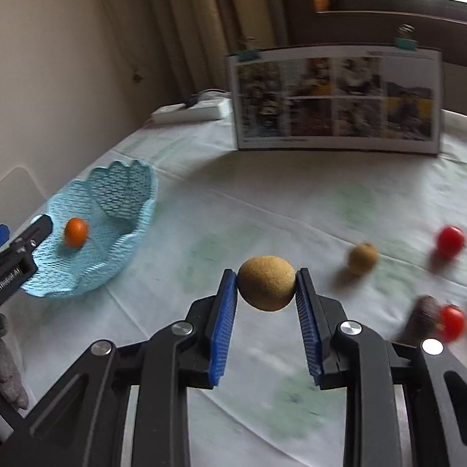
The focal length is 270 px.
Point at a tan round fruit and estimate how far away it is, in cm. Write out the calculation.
Position in the image: (264, 279)
Edges: (266, 256), (266, 311)
Apparent size = 311 − 256 = 55 px
Actual size ≈ 2.5 cm
Depth = focal length × actual size ÷ apparent size = 270 × 2.5 ÷ 55 = 12.3 cm
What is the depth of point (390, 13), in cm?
50.7
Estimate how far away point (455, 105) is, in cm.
52.8
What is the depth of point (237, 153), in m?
0.392
